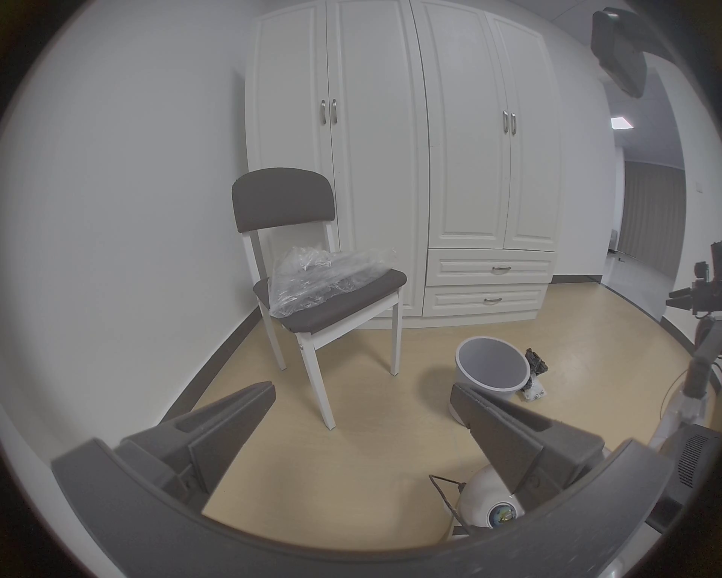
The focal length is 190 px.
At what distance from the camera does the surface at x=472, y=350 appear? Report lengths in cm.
58.4 cm.
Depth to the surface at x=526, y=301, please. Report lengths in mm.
921 mm.
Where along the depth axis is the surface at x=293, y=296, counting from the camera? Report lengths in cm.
39.6 cm.
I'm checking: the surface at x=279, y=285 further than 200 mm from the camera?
Yes.
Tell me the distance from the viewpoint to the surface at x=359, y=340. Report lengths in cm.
98.6 cm.
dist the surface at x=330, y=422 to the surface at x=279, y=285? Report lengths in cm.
45.4 cm.
